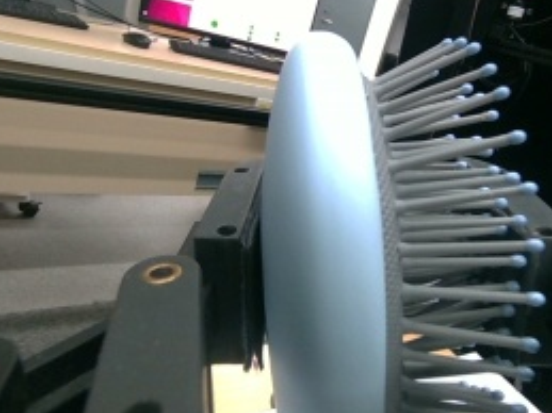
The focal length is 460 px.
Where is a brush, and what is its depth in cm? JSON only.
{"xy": [376, 243], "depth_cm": 7.1}
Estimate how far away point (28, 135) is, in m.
1.154
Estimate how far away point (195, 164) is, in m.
1.424
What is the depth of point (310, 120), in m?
0.077
